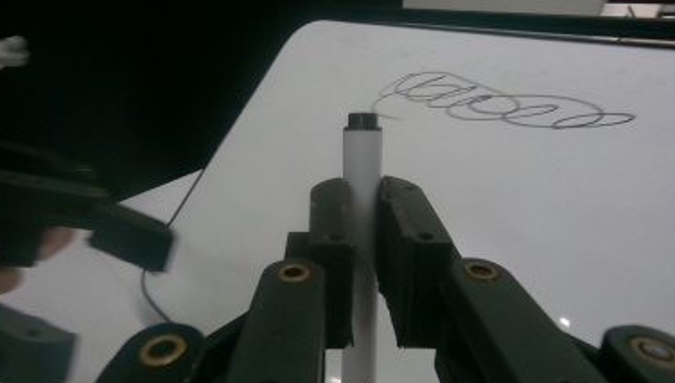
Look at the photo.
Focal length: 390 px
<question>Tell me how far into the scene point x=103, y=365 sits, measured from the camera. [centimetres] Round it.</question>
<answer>30 centimetres from the camera.</answer>
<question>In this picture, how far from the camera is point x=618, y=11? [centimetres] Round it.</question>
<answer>It's 144 centimetres away.</answer>
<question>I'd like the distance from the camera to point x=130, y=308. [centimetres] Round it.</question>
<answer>Estimated at 35 centimetres.</answer>
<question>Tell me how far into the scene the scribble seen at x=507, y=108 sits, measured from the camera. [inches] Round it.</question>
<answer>Roughly 10 inches.</answer>
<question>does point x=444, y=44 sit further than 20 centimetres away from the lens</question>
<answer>Yes</answer>
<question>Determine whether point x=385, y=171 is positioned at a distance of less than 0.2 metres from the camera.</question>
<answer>No</answer>
